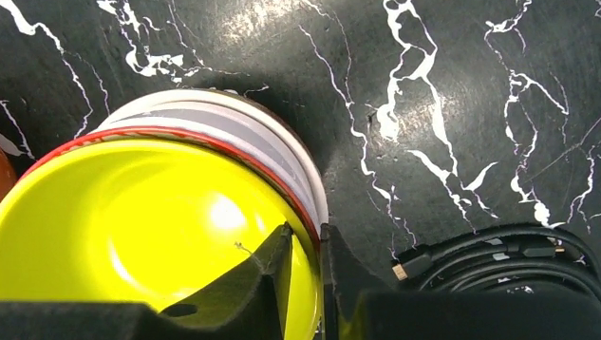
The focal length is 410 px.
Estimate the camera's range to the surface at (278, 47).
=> About 22 cm from the camera.
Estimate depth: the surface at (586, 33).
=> Maybe 20 cm.
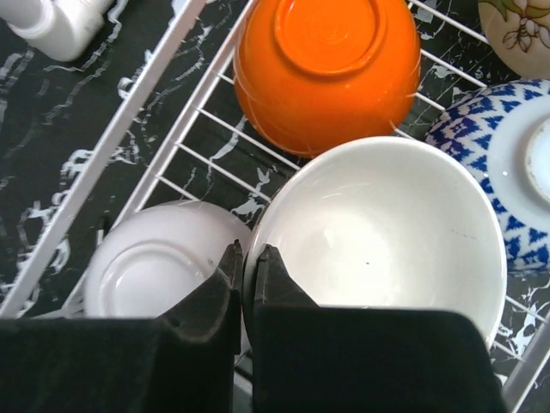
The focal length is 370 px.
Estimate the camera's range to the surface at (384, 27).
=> About 18 cm from the camera.
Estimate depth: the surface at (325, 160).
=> Maybe 14 cm.
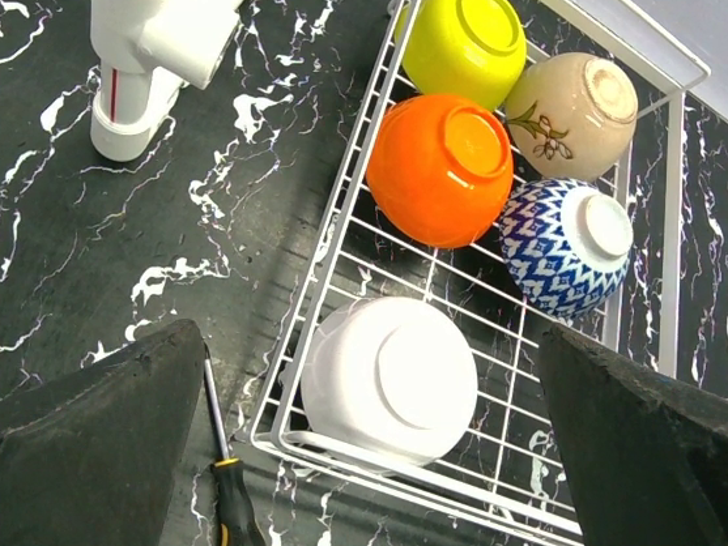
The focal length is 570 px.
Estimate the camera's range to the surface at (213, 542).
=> About 33 cm from the camera.
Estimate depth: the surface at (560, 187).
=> Maybe 42 cm.
